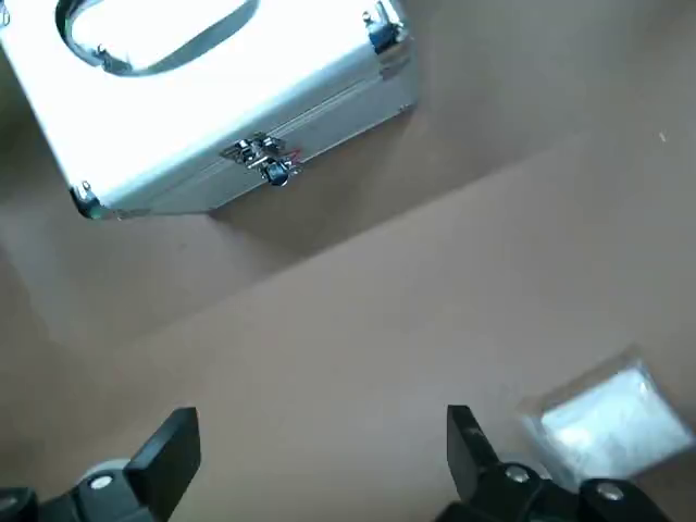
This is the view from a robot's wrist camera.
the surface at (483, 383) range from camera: 39.8 cm
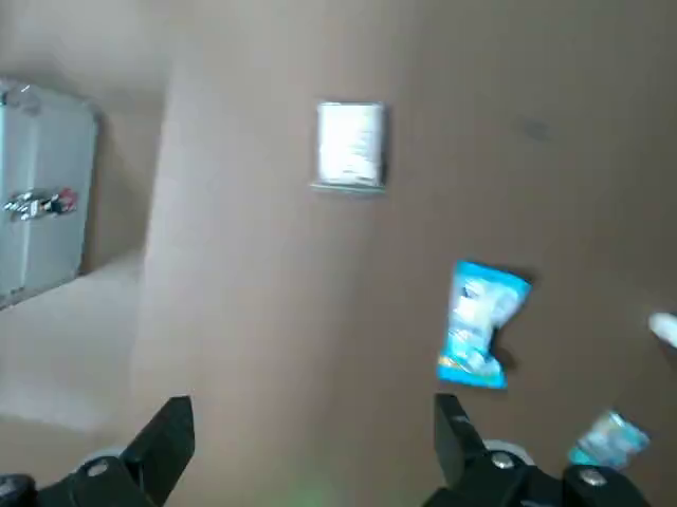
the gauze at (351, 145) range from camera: 51.2 cm
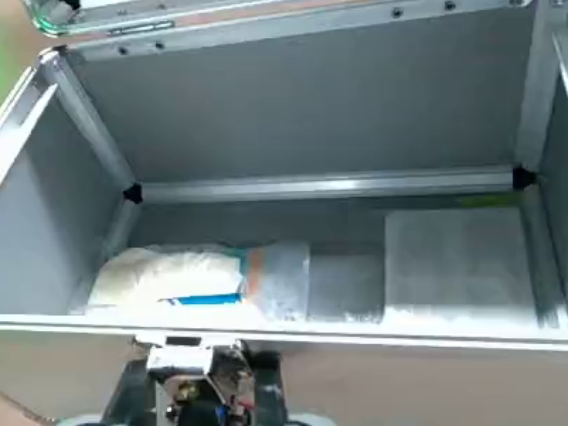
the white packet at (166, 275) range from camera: 29.2 cm
